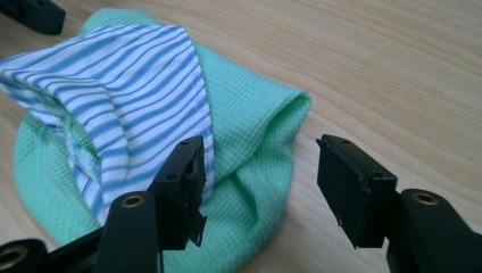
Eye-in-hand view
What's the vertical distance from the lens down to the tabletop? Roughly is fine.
It's 5 in up.
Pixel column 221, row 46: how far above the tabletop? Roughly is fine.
It's 0 in up.
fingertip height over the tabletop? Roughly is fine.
The drop is 1 in.
